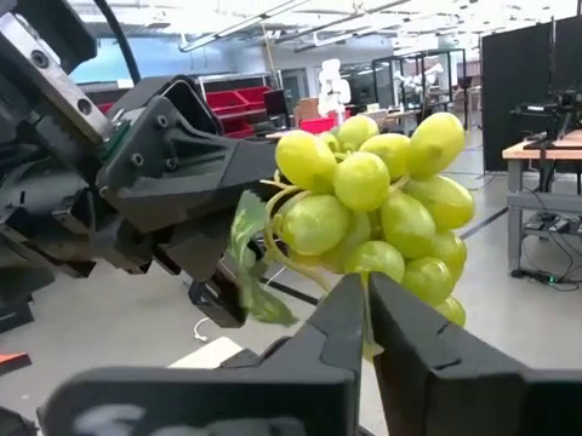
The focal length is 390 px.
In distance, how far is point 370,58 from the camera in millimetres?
5108

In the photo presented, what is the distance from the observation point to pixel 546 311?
2.019m

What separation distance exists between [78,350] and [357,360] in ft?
9.602

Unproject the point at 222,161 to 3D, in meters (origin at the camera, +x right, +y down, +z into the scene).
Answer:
(-0.028, -0.023, 0.163)

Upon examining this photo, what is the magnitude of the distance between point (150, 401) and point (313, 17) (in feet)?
18.567

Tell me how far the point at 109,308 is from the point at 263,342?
143.3 cm

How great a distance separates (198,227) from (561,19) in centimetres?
377.4

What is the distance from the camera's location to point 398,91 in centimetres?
505.4

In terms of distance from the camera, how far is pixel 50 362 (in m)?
2.458

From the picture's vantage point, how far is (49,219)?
186mm

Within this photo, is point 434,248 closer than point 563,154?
Yes

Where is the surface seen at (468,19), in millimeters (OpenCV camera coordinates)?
(2265, -2531, 4801)

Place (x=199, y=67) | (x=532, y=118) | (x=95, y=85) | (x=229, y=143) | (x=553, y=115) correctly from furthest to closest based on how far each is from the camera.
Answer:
(x=199, y=67) → (x=95, y=85) → (x=532, y=118) → (x=553, y=115) → (x=229, y=143)

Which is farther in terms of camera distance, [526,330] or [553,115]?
[553,115]

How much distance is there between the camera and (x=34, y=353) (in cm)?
260.0

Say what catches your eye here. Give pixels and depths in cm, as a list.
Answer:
- lowest grapes (427,281): 12.8 cm

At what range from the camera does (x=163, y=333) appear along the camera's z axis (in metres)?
2.561

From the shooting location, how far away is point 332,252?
0.135 meters
